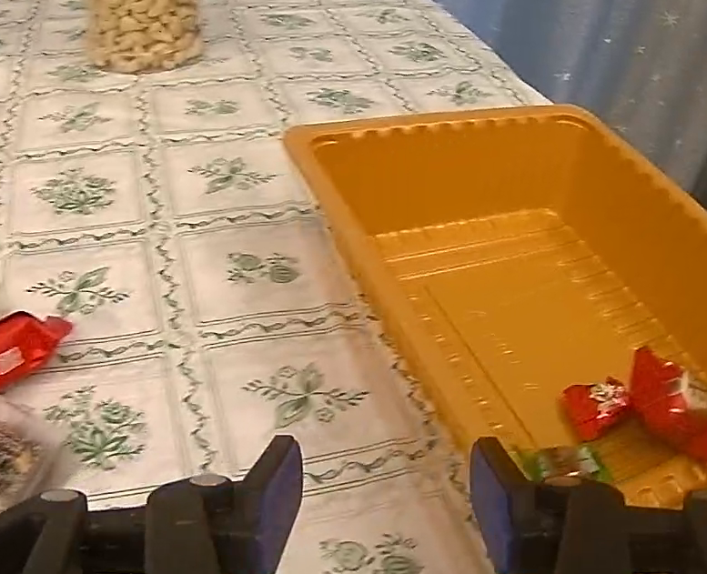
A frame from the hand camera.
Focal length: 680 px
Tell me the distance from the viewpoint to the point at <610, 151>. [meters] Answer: About 0.394 m.
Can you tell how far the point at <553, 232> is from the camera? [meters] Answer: About 0.421 m.
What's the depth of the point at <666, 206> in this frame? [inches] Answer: About 14.1 in.
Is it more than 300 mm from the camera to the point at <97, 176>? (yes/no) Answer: Yes.
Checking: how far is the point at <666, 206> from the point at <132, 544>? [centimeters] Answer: About 35.2 cm.
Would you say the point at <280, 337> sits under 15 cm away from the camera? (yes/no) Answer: No.
